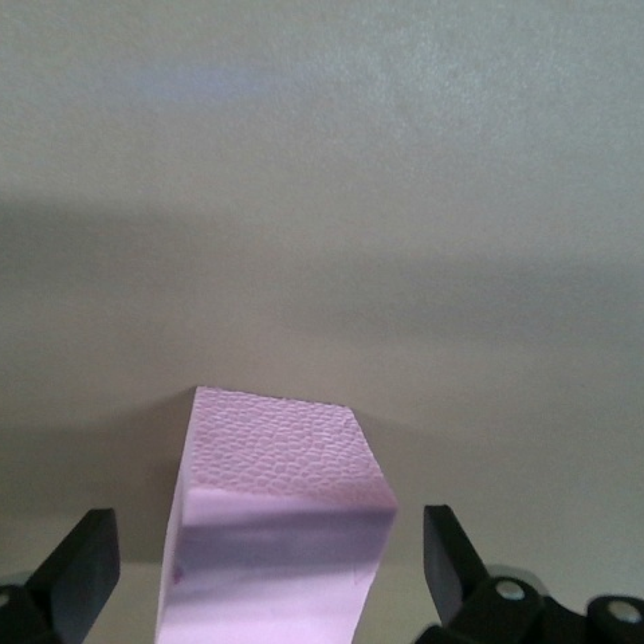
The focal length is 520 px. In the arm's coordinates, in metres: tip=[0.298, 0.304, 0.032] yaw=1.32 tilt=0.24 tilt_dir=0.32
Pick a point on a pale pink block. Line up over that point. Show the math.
Pale pink block: pixel (277, 523)
Where the gripper would land: (272, 513)
Error right in the image ≈ 0.000 m
Error up in the image ≈ 0.017 m
Image right, in the arm's axes = (cos(yaw), sin(yaw)) = (cos(1.32), sin(1.32)) = (0.248, 0.969)
Image up, in the arm's axes = (-sin(yaw), cos(yaw)) = (-0.969, 0.248)
Move = error right × image right + error up × image up = 0.000 × (0.248, 0.969) + 0.017 × (-0.969, 0.248) = (-0.016, 0.004) m
Goal = tip + move = (0.298, 0.304) + (-0.016, 0.004) = (0.282, 0.308) m
Length of the move = √((-0.016)² + 0.004²) = 0.016 m
Lined up to begin with (within 0.02 m)? 0.016 < 0.02, so yes
